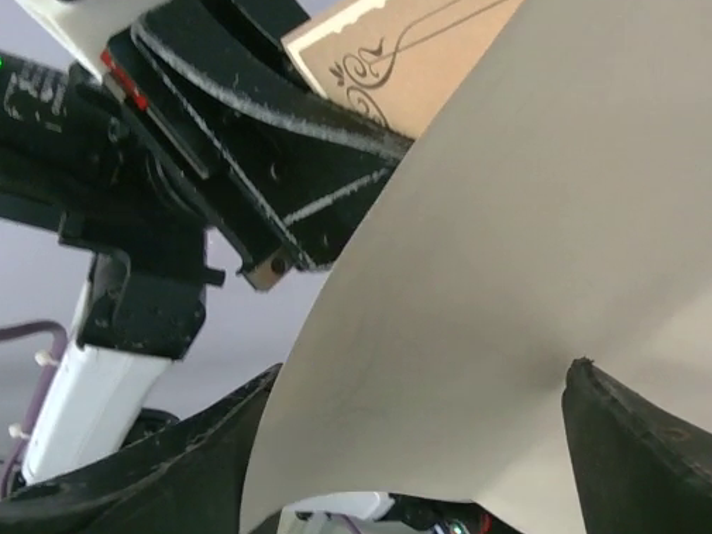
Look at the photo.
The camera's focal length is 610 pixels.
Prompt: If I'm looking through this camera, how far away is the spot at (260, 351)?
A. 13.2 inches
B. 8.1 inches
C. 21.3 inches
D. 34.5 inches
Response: D.

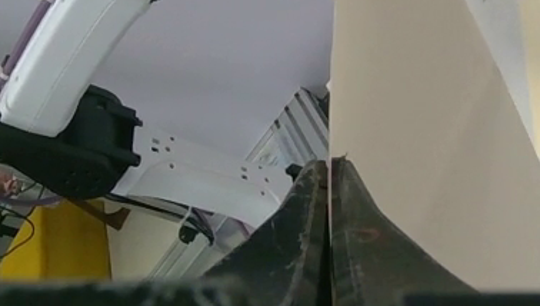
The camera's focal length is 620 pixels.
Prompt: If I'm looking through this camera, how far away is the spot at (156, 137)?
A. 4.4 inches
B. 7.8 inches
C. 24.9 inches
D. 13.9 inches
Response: C.

